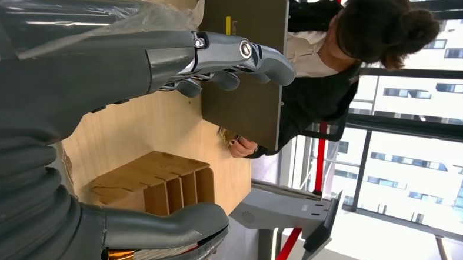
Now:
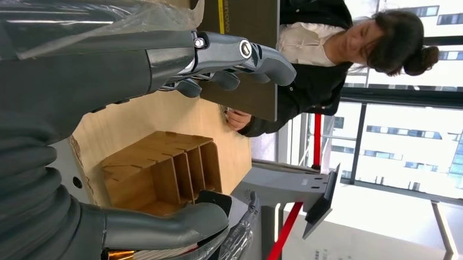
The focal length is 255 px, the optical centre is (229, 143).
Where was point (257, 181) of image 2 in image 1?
[257, 203]
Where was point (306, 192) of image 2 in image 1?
[306, 218]
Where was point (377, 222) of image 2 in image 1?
[378, 253]
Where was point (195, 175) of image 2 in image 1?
[188, 200]
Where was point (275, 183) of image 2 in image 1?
[274, 206]
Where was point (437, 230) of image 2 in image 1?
out of view
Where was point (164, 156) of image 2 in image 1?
[157, 180]
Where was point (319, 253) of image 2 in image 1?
out of view
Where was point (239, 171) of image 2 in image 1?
[237, 192]
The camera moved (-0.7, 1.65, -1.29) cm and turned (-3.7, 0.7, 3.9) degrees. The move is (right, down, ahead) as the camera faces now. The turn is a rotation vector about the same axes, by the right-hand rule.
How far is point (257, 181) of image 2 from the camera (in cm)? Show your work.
Same point in image 1: (257, 203)
Lens distortion: small
Corrected for the turn = (257, 203) rotated by (3.7, -0.7, -3.9) degrees = (257, 184)
Disparity in y = 184 - 181 = 3 px, too small to triangulate
Depth by eye: about 142.1 cm
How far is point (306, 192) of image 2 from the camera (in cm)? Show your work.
Same point in image 1: (306, 218)
Lens distortion: small
Corrected for the turn = (306, 218) rotated by (3.7, -0.7, -3.9) degrees = (306, 195)
Disparity in y = 195 - 192 = 3 px, too small to triangulate
Depth by eye: about 127.7 cm
